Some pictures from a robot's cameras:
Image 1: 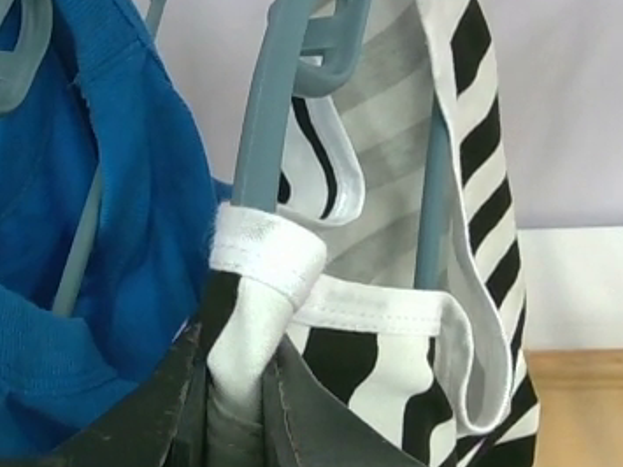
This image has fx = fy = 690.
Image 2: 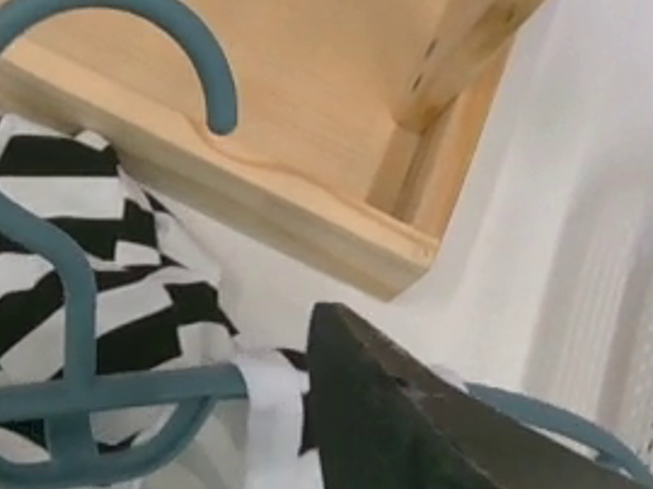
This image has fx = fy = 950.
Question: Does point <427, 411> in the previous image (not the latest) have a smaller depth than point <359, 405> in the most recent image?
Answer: no

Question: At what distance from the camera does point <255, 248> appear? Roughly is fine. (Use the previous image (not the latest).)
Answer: roughly 13 centimetres

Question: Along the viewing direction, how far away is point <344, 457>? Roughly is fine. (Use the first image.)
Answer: roughly 8 centimetres

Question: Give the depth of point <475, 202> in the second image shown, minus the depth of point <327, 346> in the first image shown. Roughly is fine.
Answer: 35 centimetres

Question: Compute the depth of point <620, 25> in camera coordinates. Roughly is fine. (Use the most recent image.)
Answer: roughly 60 centimetres

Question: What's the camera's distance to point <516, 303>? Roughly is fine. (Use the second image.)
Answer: roughly 51 centimetres

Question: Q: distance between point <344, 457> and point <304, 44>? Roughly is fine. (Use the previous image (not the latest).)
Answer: roughly 12 centimetres

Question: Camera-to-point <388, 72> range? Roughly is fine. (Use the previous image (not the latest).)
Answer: roughly 22 centimetres

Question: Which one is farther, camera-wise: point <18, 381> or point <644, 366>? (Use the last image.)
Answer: point <644, 366>

